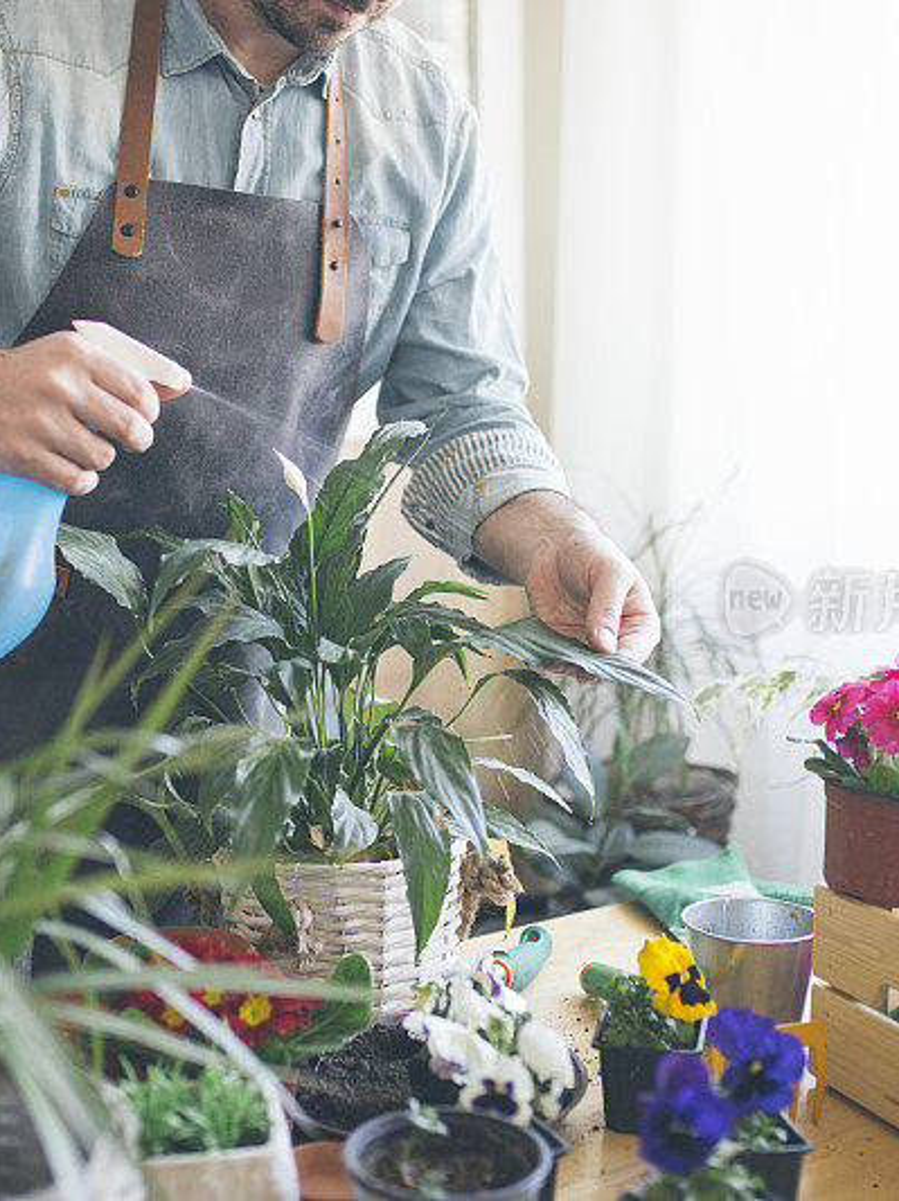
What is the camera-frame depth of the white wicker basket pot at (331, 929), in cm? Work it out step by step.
Edge pixels: (225, 920), (461, 920)
Physical span across the view ≈ 17.8 cm
Apparent span = 461 - 225 = 236 px
Focal length ≈ 1250 px
Distance = focal length * physical span / apparent span = 1250 * 17.8 / 236 = 94.3 cm
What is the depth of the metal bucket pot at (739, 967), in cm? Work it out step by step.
Edge pixels: (686, 936), (814, 936)
Physical span across the view ≈ 10.5 cm
Apparent span = 814 - 686 = 128 px
Distance = focal length * physical span / apparent span = 1250 * 10.5 / 128 = 102.5 cm
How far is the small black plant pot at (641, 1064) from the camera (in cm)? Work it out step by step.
Edge pixels: (700, 1024), (607, 1129)
Physical span across the view ≈ 9.6 cm
Apparent span = sqrt((700 - 607)^2 + (1129 - 1024)^2) = 140 px
Distance = focal length * physical span / apparent span = 1250 * 9.6 / 140 = 85.7 cm
